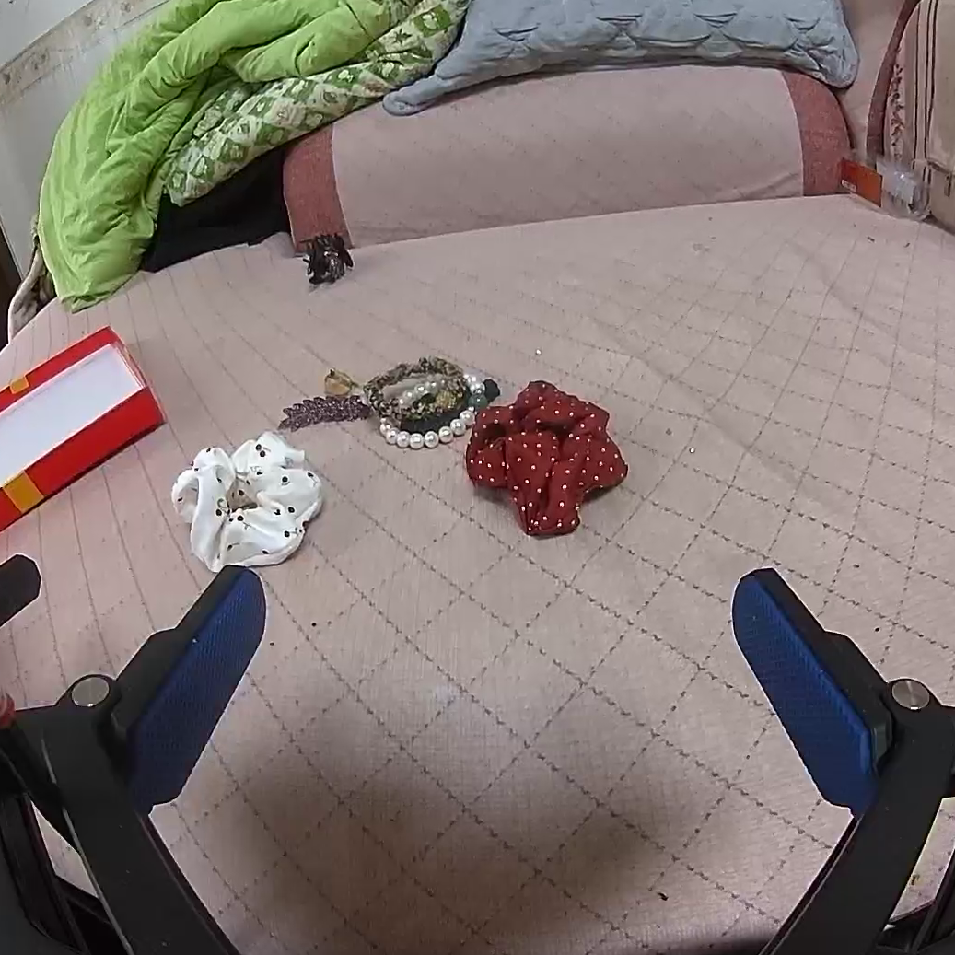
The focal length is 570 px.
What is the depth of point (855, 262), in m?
0.459
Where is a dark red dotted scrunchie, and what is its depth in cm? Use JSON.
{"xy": [547, 456], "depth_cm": 27.1}
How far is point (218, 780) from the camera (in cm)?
16.9
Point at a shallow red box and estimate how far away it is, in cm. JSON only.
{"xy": [75, 447], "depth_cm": 34.2}
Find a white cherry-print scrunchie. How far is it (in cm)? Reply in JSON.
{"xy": [251, 499], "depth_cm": 28.1}
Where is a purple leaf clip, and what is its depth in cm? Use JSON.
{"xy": [323, 413], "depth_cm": 37.6}
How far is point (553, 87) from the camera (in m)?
0.645
